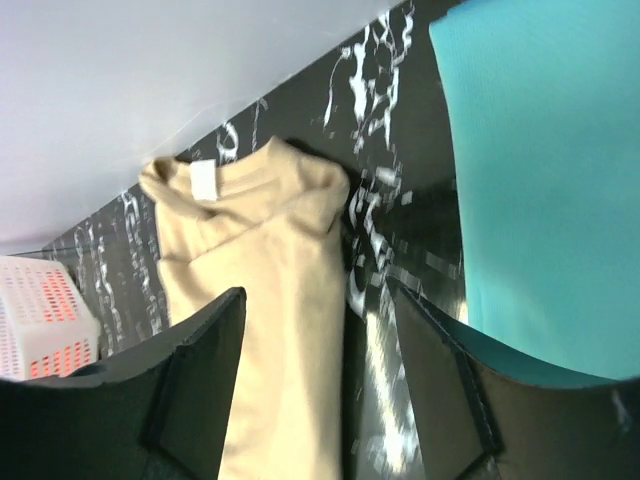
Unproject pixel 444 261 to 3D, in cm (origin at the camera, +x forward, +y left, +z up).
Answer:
(18.6, -5.7, -0.8)

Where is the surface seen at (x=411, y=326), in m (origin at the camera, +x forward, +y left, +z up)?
(0.125, -0.028, -0.026)

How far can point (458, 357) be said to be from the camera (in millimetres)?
83

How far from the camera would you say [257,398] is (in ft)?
1.00

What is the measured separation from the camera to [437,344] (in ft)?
0.32

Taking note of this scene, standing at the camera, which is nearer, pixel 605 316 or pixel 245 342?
pixel 605 316

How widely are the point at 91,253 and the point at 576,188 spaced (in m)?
0.61

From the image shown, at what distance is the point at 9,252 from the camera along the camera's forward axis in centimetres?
73.8

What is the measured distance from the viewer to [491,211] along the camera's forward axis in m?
0.14

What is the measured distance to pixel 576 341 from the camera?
5.12 inches

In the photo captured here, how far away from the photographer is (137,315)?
473 millimetres

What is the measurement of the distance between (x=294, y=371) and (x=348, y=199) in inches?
4.25

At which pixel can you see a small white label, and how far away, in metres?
(205,182), 0.310 metres

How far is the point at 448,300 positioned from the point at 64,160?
0.32 meters

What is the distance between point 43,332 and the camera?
1.671ft

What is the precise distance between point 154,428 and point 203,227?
0.863 feet

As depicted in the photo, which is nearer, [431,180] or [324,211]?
[431,180]

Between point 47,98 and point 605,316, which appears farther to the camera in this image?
point 47,98
